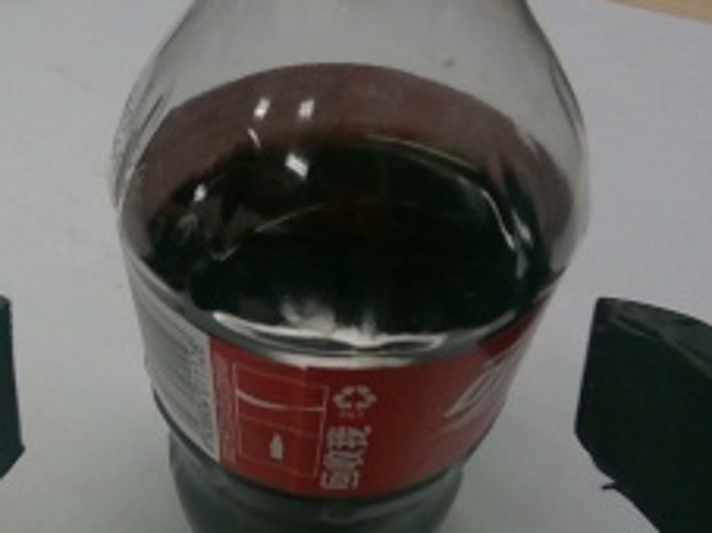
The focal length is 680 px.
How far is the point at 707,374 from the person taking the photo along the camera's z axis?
0.08 m

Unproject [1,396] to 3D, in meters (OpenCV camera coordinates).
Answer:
(-0.046, 0.017, 0.082)

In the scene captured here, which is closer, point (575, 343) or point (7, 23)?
point (575, 343)

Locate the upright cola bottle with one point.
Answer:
(346,337)

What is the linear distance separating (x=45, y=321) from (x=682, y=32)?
0.993 feet

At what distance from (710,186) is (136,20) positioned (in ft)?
0.84

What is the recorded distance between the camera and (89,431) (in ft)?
0.56

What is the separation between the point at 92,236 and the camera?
222 millimetres

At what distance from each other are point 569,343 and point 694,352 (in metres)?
0.13

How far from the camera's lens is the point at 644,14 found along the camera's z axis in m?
0.35

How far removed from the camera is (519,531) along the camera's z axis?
0.17m

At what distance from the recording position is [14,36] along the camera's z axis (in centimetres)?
30.9

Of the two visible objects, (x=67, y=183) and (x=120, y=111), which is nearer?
(x=67, y=183)

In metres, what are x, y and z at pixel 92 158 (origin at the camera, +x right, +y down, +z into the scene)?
(-0.101, -0.042, 0.250)

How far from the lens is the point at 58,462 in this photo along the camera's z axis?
0.17m

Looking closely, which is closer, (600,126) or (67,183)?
(67,183)

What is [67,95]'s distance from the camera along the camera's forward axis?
0.28 meters

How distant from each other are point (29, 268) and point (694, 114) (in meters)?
0.26
